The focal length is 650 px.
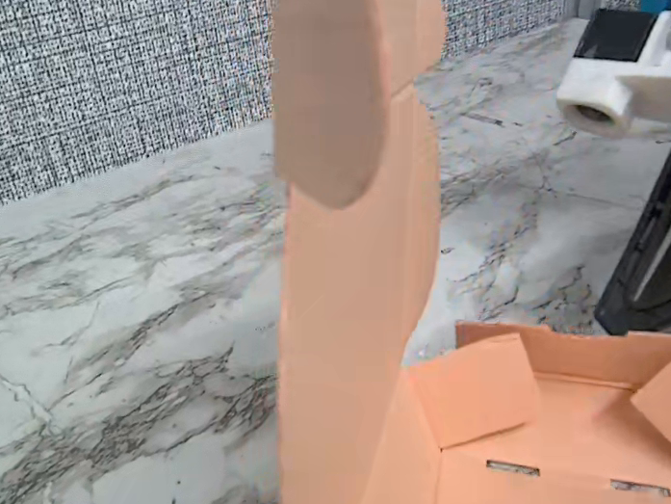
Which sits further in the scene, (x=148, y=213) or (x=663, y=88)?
(x=148, y=213)

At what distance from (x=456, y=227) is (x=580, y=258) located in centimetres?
7.4

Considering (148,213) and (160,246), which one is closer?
(160,246)

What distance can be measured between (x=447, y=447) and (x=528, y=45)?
0.56 m

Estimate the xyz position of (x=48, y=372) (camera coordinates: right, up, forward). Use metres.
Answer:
(-0.149, -0.059, 0.323)

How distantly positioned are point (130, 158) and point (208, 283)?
10.37 inches

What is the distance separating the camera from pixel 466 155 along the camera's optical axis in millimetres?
495

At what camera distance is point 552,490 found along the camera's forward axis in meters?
0.24

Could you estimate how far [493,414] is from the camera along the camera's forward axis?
0.26m

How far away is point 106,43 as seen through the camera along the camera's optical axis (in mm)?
557

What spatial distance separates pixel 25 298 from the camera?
1.262 feet

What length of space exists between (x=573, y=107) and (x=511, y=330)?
106 millimetres

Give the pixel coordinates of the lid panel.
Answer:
(341,72)

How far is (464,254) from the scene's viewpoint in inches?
15.27

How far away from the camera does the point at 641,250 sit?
27.6 centimetres

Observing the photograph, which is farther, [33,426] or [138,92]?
[138,92]

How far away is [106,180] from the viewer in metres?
0.53

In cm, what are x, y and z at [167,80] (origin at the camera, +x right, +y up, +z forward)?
(-15.9, 14.9, 59.5)
